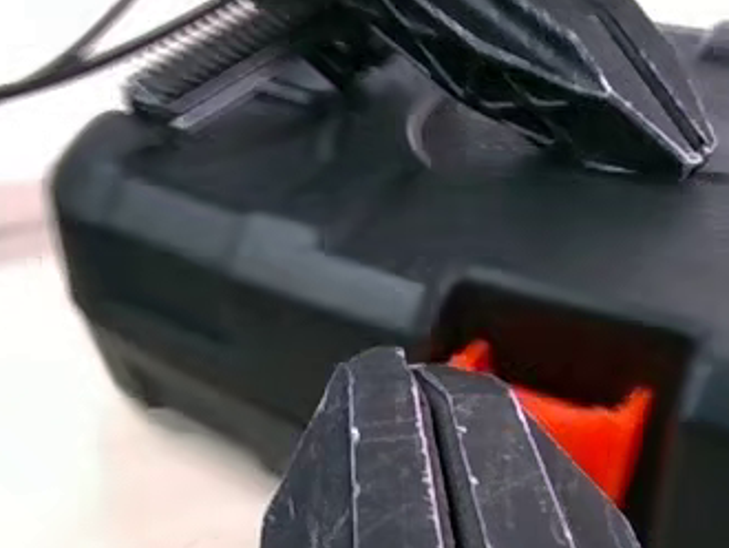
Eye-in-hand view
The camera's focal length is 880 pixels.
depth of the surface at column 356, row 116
18.4 cm

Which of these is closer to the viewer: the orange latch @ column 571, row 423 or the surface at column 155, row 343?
the orange latch @ column 571, row 423

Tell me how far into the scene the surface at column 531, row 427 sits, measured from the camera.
7.9 cm

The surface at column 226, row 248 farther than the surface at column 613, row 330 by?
2.9 cm

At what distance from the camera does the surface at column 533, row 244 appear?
14.2 cm

